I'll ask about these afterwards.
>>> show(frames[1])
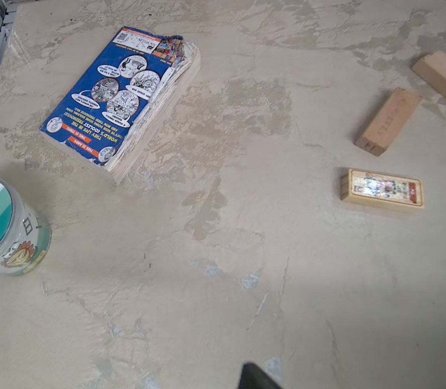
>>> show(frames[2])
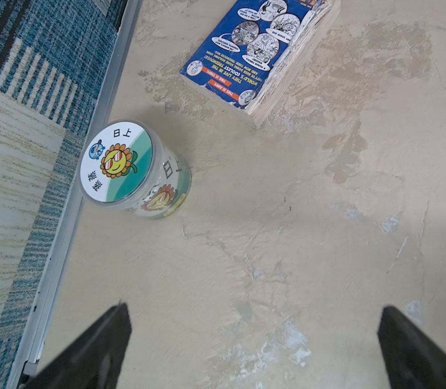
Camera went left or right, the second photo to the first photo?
right
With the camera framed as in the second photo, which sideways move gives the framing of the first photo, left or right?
right
